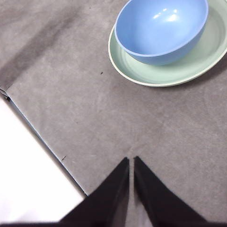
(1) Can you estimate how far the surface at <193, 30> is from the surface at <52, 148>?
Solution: roughly 0.291 m
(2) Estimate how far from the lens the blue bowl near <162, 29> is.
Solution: roughly 0.361 m
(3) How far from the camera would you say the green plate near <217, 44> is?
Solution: roughly 0.303 m
